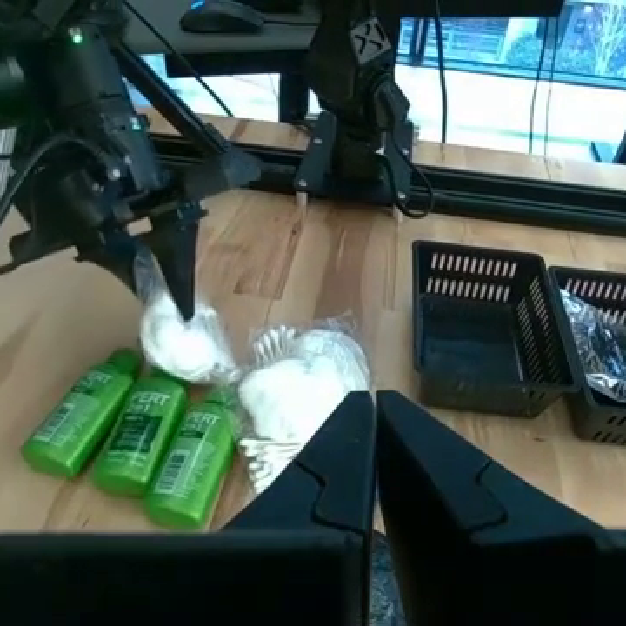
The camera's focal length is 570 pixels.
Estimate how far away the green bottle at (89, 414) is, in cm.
38.0
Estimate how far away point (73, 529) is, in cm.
33.2
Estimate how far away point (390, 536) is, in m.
0.090
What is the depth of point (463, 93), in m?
3.198
